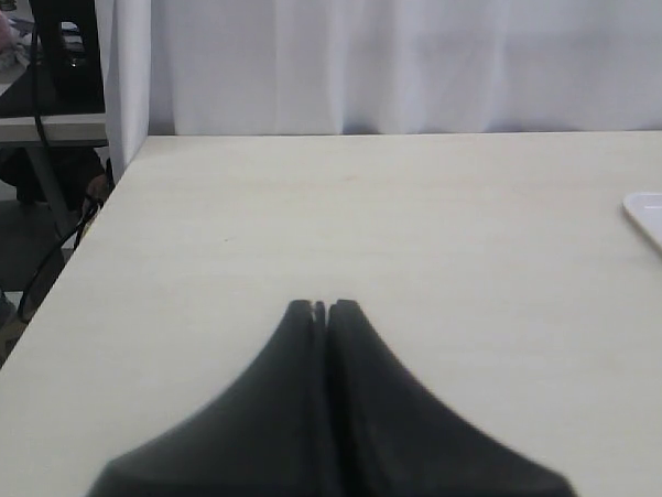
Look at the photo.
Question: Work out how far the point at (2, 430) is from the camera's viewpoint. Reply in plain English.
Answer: Measured from the camera, the point at (2, 430) is 13.0in away.

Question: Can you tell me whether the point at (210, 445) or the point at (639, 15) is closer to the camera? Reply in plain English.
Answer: The nearer to the camera, of the point at (210, 445) and the point at (639, 15), is the point at (210, 445).

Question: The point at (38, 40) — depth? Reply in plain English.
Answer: From the viewpoint of this photo, the point at (38, 40) is 30.1in away.

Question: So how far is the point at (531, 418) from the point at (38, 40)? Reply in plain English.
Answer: Taking depth into account, the point at (531, 418) and the point at (38, 40) are 31.3in apart.

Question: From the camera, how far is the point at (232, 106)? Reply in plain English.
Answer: From the viewpoint of this photo, the point at (232, 106) is 25.5in away.

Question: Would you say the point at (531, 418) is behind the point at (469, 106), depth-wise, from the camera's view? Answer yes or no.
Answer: no

